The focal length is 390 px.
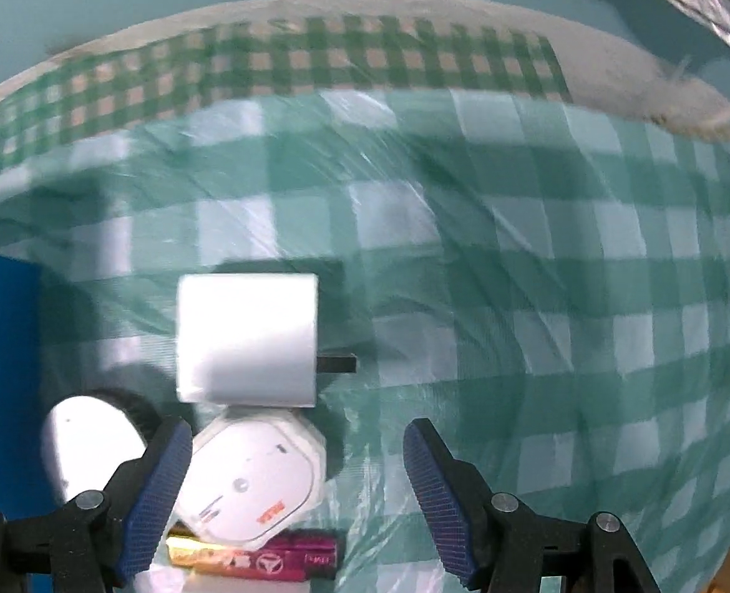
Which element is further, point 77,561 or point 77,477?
point 77,477

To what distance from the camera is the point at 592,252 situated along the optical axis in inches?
6.81

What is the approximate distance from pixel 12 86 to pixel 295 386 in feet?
2.83

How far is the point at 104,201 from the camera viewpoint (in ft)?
0.49

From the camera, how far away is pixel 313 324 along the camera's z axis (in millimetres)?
131

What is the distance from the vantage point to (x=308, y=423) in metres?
0.15

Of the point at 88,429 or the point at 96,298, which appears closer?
the point at 88,429

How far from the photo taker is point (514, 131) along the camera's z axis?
17.4 cm

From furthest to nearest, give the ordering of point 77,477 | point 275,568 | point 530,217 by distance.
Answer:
point 530,217 → point 275,568 → point 77,477

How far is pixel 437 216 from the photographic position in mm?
166

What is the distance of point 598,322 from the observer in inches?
6.71

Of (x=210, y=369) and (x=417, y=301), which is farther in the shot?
(x=417, y=301)

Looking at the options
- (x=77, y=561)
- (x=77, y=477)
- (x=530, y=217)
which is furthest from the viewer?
(x=530, y=217)

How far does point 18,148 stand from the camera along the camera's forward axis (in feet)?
1.52

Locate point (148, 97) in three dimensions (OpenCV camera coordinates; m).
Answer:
(-0.332, -0.336, 0.492)

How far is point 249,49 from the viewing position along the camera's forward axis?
1.615 feet

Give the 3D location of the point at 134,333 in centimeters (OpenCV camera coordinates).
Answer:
(-10.2, 1.6, 14.8)

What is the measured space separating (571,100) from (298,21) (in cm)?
47.6

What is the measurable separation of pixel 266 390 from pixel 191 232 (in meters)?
0.08

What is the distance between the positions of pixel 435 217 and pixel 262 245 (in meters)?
0.08

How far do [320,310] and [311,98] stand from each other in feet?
0.33

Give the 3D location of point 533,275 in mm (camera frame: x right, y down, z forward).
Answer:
(79, -11, 169)

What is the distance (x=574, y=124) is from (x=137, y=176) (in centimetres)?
23.1
